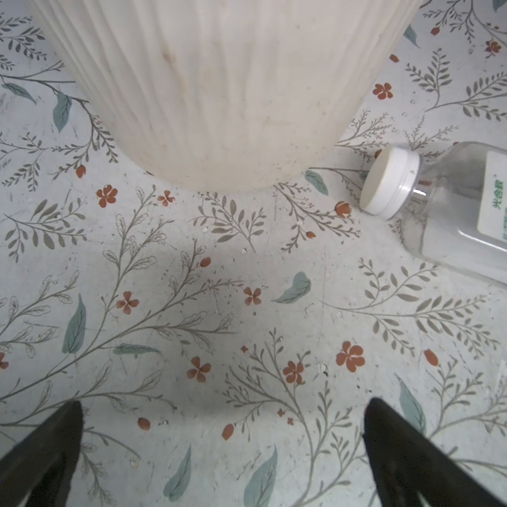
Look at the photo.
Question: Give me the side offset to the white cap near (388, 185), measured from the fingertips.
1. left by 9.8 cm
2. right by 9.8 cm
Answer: 2

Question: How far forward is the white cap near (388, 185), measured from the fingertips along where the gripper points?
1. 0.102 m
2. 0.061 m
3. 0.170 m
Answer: 1

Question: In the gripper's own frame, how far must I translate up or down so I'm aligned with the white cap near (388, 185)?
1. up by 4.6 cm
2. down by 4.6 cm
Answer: 1

